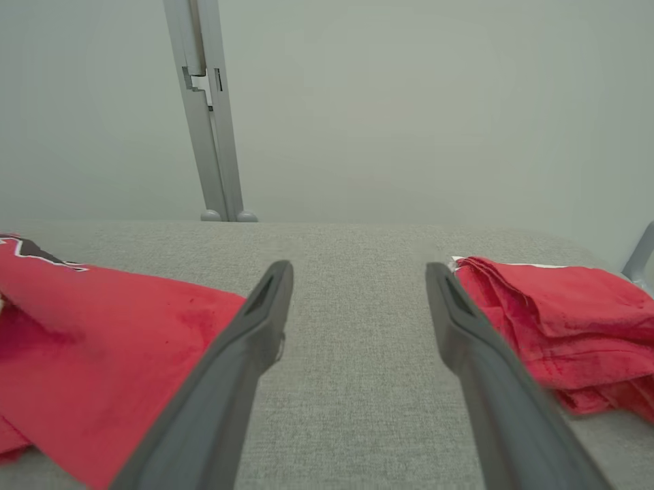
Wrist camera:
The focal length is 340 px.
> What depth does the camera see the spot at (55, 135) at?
24.6 inches.
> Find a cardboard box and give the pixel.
No cardboard box in view.
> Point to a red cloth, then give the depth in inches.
(599, 340), 6.9 inches
